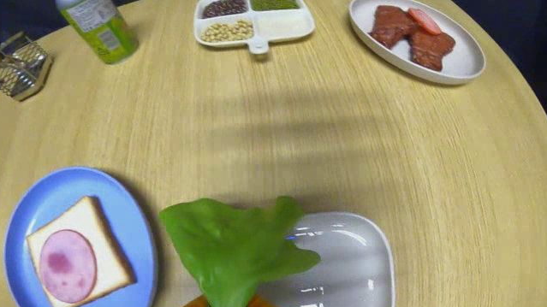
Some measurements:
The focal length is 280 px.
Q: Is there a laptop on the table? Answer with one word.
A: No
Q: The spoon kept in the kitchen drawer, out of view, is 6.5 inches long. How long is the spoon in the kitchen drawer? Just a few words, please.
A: 6.5 inches
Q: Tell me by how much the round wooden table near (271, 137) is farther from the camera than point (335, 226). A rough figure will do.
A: About 6 centimetres.
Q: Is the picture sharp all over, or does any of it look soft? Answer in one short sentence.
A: The picture looks somewhat soft, with the green leafy item in the foreground a bit blurry.
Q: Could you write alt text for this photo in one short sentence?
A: A wooden table with a slice of bread on a blue plate, a green leaf held over a pale dish, and other food items.
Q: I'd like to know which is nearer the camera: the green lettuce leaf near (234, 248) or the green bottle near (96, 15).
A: The green lettuce leaf.
